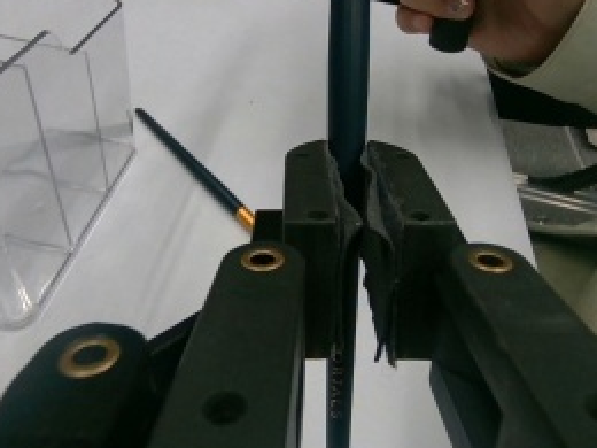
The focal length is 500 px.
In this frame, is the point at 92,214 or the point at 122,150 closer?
the point at 92,214

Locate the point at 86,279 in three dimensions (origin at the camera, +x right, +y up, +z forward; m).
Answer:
(-0.096, -0.025, 0.228)

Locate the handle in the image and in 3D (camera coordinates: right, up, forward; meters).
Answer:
(347,70), at (0.009, 0.028, 0.090)

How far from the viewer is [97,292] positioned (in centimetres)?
22.4

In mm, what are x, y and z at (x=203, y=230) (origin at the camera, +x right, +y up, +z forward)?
(-49, -3, 257)

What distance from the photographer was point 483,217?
0.294 meters

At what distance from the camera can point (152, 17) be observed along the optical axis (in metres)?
0.411

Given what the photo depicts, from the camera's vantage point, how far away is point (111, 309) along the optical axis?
8.64 inches

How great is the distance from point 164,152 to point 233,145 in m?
0.042

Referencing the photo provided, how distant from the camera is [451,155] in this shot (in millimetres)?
333

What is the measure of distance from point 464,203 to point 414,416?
14.4 centimetres

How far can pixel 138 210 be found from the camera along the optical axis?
26.1 cm

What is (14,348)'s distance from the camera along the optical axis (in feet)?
0.662

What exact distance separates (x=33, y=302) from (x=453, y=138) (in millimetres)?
276

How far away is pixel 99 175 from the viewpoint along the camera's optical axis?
0.808 feet

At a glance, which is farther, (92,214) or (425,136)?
(425,136)

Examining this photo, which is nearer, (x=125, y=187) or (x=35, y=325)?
(x=35, y=325)

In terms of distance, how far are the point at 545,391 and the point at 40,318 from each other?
0.695 feet
